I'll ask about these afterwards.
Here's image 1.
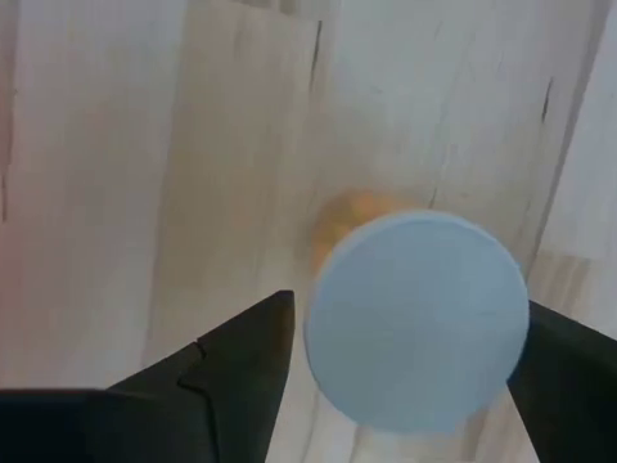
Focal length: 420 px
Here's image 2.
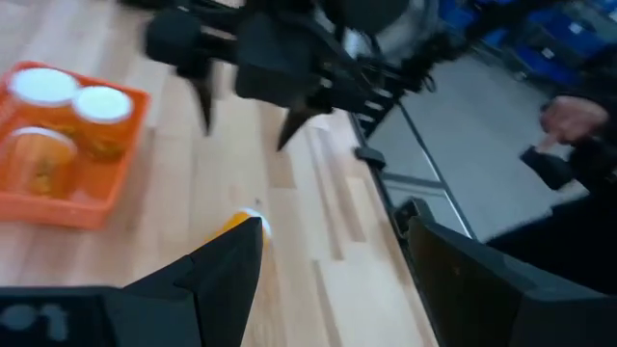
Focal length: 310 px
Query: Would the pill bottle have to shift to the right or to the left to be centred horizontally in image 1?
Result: left
